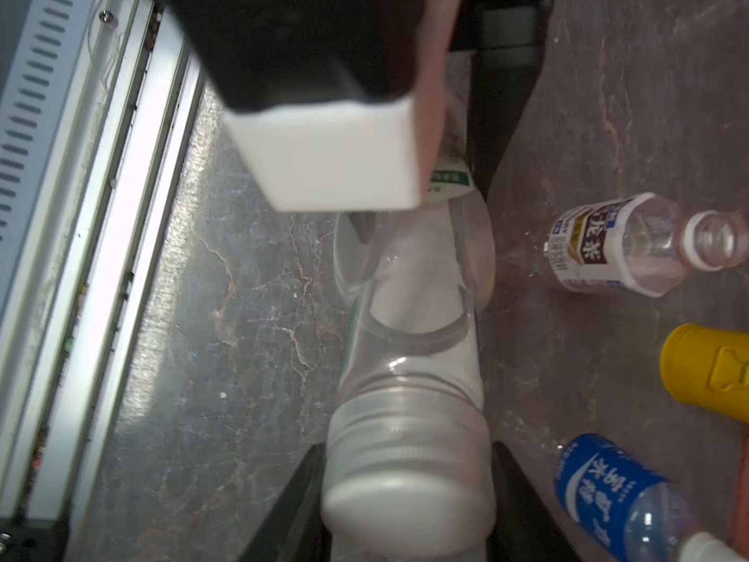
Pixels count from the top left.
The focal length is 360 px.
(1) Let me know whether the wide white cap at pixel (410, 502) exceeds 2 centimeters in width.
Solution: Yes.
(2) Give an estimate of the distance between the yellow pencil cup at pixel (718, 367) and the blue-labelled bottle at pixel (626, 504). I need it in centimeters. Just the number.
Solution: 23
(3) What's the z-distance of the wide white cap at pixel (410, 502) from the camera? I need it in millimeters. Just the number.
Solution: 71
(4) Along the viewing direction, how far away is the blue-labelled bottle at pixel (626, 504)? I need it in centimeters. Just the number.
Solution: 23
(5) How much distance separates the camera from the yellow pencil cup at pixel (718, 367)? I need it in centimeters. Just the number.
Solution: 37
